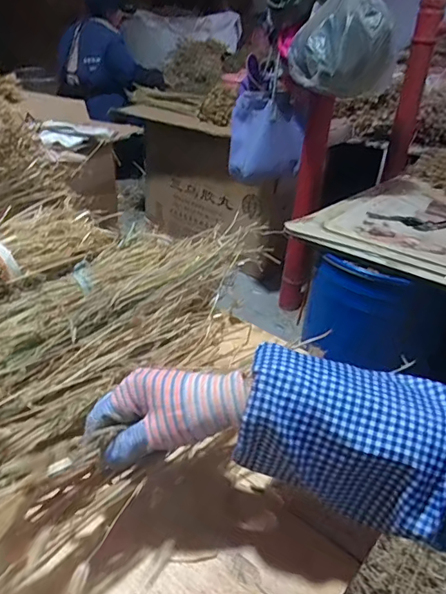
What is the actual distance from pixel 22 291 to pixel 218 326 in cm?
26.8

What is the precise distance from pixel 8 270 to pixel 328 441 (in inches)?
18.43

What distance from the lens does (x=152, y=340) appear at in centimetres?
60.8

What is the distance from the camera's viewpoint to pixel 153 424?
38.1cm

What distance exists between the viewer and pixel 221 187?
206.6 centimetres

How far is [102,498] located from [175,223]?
6.752 ft

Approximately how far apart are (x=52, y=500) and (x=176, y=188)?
198.9 cm

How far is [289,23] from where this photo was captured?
139.4cm

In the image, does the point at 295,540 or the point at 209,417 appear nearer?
the point at 209,417

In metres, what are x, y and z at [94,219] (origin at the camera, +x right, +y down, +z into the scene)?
(-0.250, -0.151, 0.934)

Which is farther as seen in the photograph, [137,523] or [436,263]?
[436,263]

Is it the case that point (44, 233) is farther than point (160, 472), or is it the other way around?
point (44, 233)

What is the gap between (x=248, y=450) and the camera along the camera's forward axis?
372 millimetres

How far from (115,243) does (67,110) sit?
115.1cm

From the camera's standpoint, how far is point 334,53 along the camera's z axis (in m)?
1.243

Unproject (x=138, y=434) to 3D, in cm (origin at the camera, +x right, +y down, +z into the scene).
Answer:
(-6.7, 11.0, 38.4)

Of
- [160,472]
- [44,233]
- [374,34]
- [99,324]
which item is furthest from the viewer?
[374,34]

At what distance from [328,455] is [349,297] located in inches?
32.19

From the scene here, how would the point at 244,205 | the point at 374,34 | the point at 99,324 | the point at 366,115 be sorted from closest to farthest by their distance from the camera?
the point at 99,324
the point at 374,34
the point at 244,205
the point at 366,115

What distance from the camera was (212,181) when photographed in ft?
6.981

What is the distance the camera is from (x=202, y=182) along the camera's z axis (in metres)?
2.164

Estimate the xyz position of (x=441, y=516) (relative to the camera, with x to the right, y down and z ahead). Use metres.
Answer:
(0.152, 0.153, 0.343)

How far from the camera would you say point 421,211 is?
146.4 centimetres
